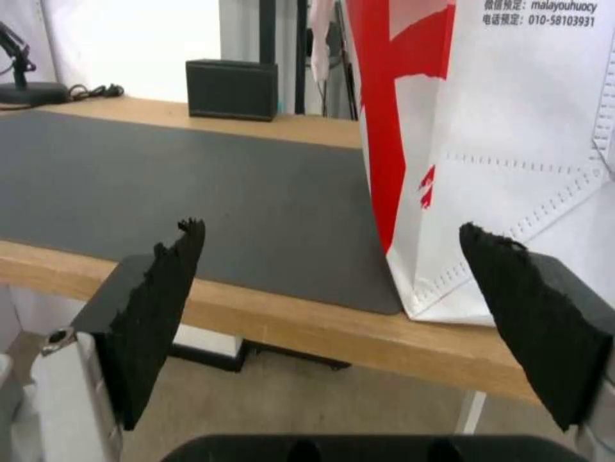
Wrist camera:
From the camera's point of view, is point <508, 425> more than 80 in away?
No
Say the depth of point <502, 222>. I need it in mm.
211 mm from the camera.
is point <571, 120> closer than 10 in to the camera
Yes
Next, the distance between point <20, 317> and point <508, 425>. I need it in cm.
roughly 203.7 cm
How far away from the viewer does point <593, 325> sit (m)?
Estimated at 0.075 m.
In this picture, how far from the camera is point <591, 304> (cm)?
It's roughly 8.0 cm from the lens.
